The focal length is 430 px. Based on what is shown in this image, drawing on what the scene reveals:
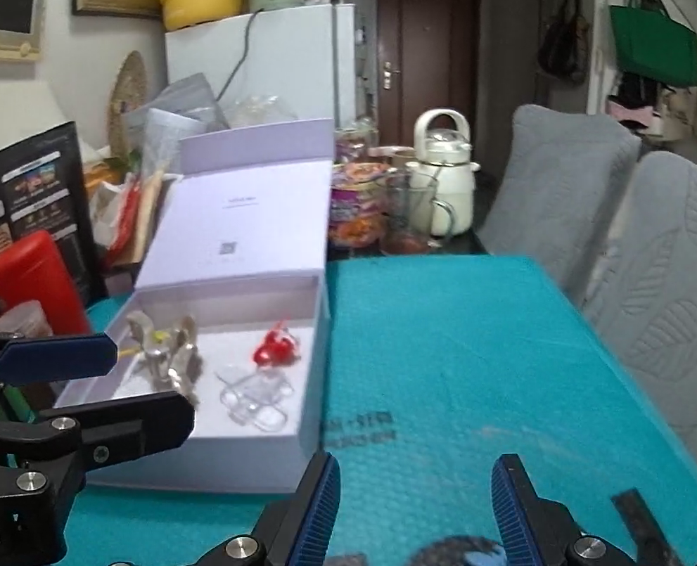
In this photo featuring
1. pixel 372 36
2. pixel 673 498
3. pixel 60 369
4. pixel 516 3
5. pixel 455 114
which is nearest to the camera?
pixel 60 369

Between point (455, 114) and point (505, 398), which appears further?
point (455, 114)

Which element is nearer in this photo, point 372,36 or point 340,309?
point 340,309

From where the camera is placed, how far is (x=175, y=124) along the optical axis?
64.0cm

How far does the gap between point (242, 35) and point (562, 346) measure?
105.0cm

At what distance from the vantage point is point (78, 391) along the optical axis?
32.5 cm

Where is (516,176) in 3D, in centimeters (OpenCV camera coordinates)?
(38.1, -25.8, 93.8)

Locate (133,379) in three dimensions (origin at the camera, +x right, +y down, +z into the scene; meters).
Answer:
(-0.224, 0.089, 0.398)

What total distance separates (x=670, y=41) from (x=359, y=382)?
1.945 m

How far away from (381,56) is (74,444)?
4.059 meters

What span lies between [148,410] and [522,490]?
107 mm

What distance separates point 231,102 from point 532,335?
3.246ft

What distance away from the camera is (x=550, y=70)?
6.184 ft

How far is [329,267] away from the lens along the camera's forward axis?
54.0cm

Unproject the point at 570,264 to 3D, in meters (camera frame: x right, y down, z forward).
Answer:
(0.383, -0.042, 0.687)

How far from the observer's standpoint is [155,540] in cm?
24.1

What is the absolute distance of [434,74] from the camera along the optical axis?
3.593m

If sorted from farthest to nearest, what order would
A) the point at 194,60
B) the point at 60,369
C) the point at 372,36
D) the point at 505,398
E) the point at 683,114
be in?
the point at 372,36
the point at 683,114
the point at 194,60
the point at 505,398
the point at 60,369

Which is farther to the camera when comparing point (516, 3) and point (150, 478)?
point (516, 3)

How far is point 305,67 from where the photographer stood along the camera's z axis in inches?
40.70

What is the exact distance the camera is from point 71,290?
44.3 centimetres

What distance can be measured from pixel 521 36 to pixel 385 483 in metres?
3.445

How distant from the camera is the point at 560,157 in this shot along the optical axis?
796mm
